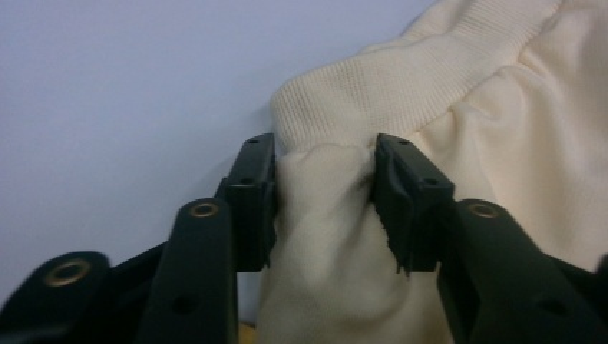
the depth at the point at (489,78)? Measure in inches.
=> 4.9
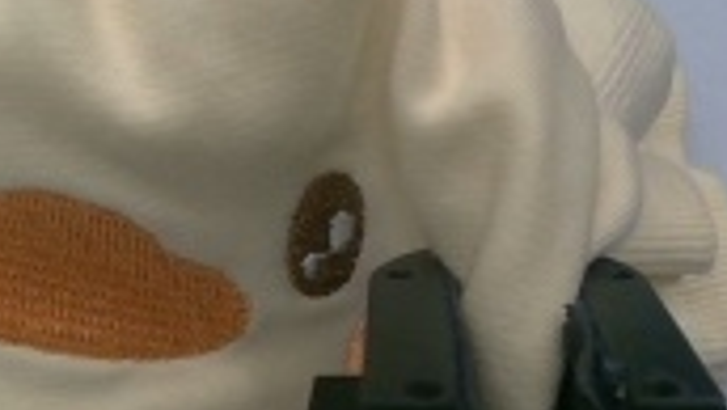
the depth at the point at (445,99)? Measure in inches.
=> 3.9
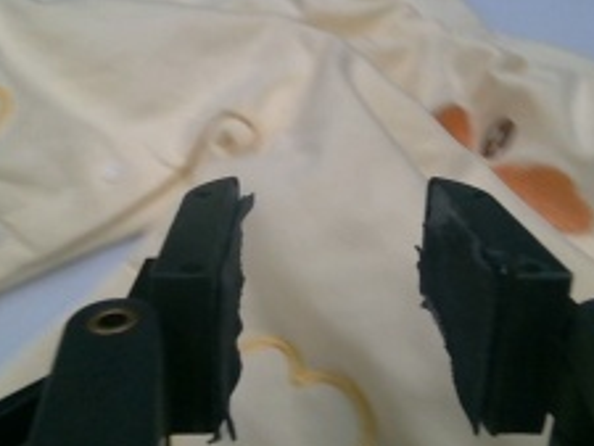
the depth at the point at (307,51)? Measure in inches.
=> 8.8
